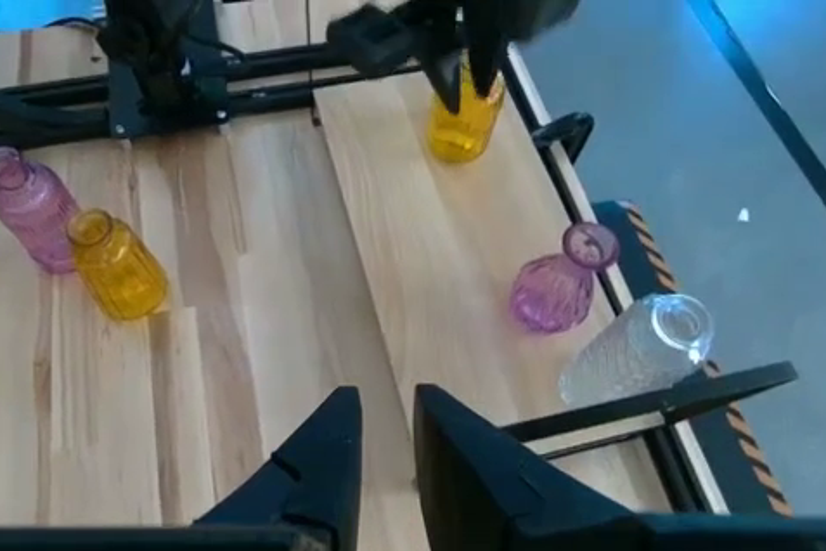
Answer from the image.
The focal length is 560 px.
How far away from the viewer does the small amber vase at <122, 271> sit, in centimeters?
About 46.1 cm.
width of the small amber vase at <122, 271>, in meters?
About 0.056 m.
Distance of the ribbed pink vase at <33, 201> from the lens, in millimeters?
About 462 mm.
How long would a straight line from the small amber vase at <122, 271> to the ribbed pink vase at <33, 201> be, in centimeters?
About 9.4 cm.
